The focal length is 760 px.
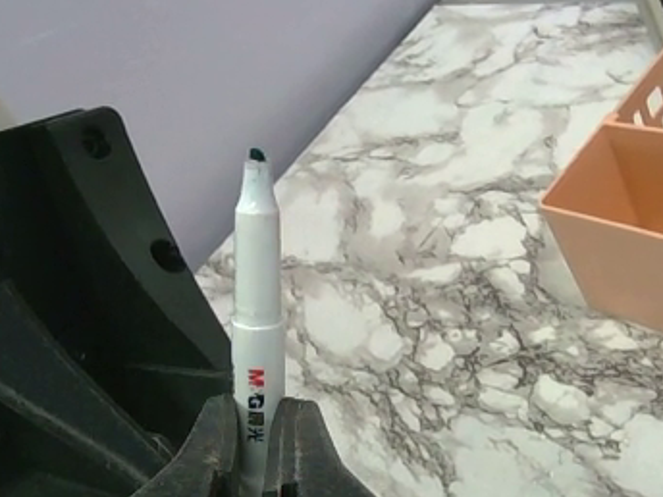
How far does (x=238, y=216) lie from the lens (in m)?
0.134

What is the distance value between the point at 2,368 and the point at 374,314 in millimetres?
411

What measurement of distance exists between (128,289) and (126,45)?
20.66 inches

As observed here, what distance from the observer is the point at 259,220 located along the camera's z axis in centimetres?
13.2

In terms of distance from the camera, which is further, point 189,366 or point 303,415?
point 189,366

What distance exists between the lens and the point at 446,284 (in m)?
0.528

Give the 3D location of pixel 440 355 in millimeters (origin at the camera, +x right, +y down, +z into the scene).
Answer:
(70, 69, 487)

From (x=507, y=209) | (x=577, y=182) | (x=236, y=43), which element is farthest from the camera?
(x=236, y=43)

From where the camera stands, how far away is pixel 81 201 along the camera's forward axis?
6.94 inches

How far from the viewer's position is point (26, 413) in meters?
0.144

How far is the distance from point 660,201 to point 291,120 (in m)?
0.413

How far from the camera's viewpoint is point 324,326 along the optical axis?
0.562 meters

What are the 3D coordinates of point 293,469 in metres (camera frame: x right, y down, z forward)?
(-0.005, 0.030, 0.101)

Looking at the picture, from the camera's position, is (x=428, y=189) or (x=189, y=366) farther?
(x=428, y=189)

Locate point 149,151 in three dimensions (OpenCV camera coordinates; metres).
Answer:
(-0.164, -0.087, 0.685)

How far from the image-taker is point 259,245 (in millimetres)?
133

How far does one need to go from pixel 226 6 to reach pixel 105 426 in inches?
23.90

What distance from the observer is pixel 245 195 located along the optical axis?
0.437ft

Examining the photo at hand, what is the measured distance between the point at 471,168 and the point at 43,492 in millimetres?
484

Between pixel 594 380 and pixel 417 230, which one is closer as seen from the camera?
pixel 594 380

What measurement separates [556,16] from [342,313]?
1.088ft

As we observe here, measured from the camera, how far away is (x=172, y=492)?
0.092 metres

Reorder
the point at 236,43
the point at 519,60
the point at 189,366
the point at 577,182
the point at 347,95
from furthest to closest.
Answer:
the point at 347,95 → the point at 236,43 → the point at 519,60 → the point at 577,182 → the point at 189,366
